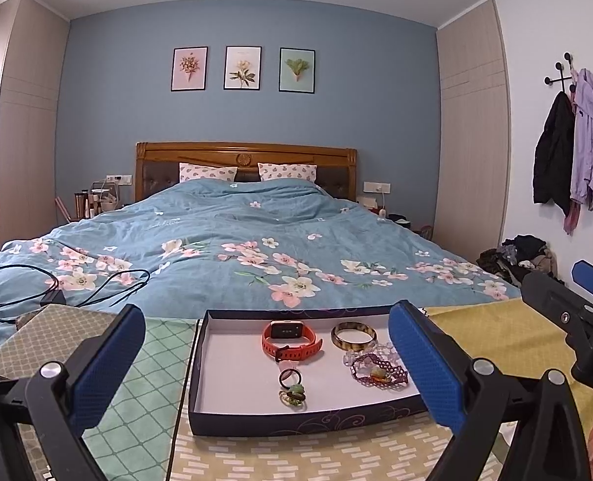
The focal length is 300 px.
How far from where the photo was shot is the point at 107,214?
1.303m

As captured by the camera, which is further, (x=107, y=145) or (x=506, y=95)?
(x=107, y=145)

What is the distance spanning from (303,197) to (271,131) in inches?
28.75

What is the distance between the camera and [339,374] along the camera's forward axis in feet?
1.034

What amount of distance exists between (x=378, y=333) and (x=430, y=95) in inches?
106.84

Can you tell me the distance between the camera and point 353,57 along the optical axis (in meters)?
2.232

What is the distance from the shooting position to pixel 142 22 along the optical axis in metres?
1.895

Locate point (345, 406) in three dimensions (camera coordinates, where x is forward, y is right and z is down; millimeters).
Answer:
(265, 51, 164)

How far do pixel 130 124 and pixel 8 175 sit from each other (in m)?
1.152

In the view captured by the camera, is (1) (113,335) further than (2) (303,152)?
No

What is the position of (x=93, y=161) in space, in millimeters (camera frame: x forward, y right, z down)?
(2154, -1772, -676)

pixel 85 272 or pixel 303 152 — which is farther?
pixel 303 152

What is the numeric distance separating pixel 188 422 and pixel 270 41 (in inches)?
103.17

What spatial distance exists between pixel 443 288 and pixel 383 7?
256.5 centimetres

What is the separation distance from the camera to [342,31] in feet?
7.082

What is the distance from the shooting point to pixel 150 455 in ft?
0.575

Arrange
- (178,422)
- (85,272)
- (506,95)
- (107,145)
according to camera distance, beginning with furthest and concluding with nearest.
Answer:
(107,145)
(506,95)
(85,272)
(178,422)

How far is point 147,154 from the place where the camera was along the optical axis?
2.152 m

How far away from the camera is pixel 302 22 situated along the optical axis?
210.0 cm

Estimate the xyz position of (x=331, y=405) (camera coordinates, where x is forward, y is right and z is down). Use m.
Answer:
(0.266, 0.037, 0.163)

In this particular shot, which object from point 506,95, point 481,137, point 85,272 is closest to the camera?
point 85,272

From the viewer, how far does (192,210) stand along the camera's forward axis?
4.993 ft

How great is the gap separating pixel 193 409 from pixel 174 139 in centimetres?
239.8
